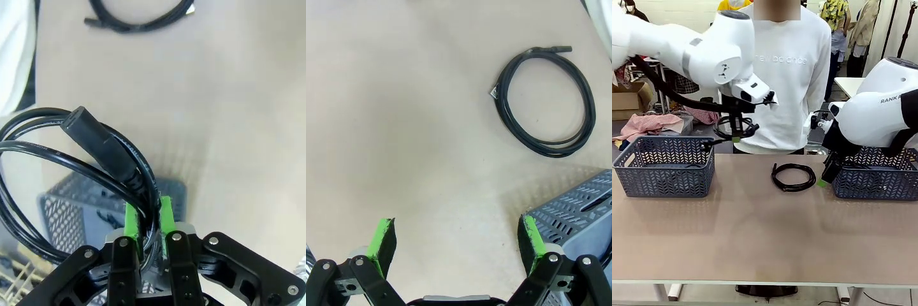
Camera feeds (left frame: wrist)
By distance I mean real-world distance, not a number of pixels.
The direct distance between the spot at pixel (229, 142) and the spot at pixel (229, 228) works out to 17.3 centimetres.
From the spot at pixel (193, 136) to the spot at pixel (137, 30) it is 17.8 centimetres.
In this image, the depth of the spot at pixel (187, 253) is roughly 9.2 centimetres.
Behind the spot at pixel (137, 30), at a greater camera distance, sits the spot at pixel (191, 191), by 9.9 centimetres.
